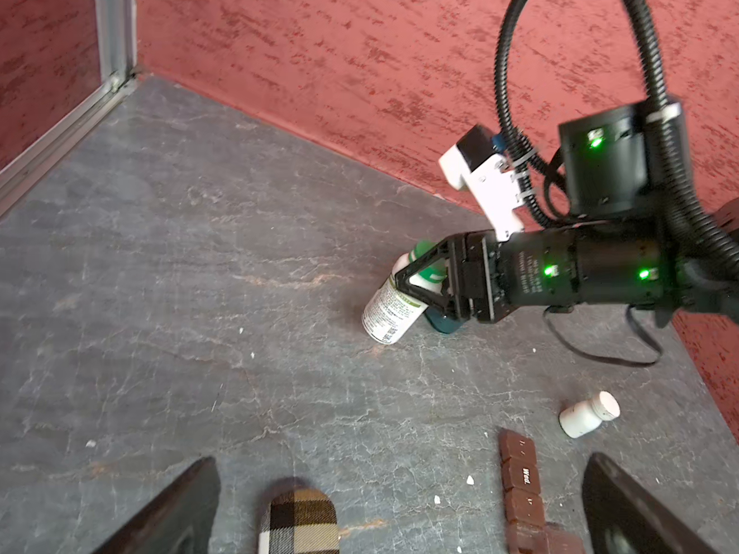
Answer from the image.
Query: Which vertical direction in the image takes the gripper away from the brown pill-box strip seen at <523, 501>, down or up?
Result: up
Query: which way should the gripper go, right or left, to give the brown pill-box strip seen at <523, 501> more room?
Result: left
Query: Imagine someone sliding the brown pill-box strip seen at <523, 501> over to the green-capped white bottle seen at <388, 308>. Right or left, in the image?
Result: left
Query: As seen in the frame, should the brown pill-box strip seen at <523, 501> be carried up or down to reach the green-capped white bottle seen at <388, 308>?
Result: up
